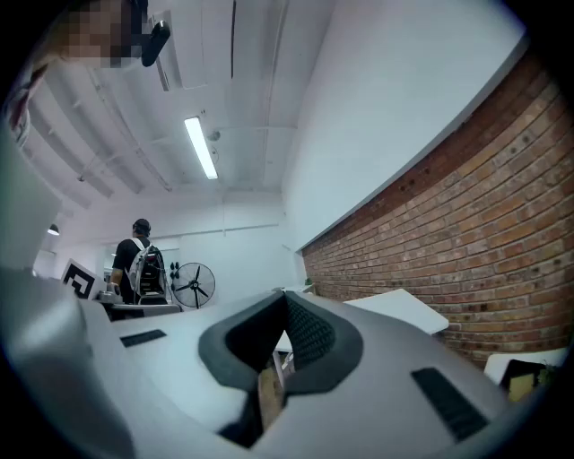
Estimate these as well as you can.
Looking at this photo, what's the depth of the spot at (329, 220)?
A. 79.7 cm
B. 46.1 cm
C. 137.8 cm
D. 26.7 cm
C.

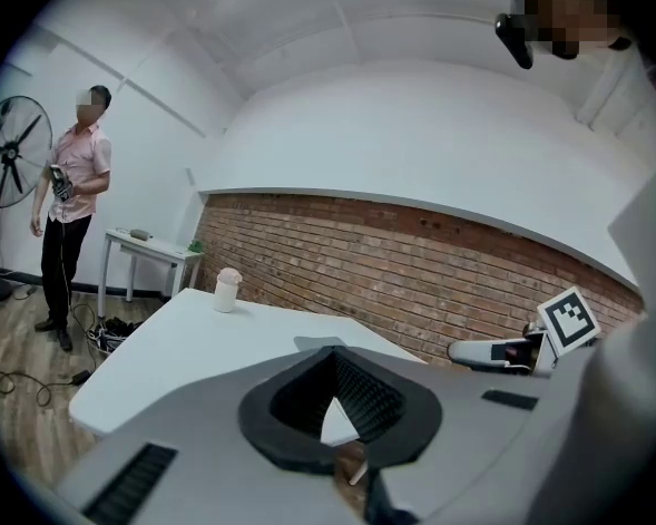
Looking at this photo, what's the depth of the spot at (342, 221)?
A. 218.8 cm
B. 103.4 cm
B.

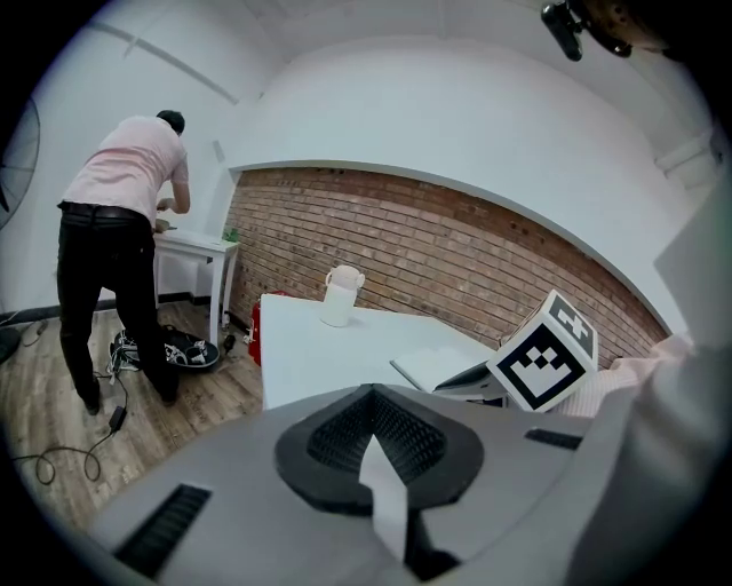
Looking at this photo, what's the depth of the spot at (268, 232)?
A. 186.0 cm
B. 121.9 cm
B.

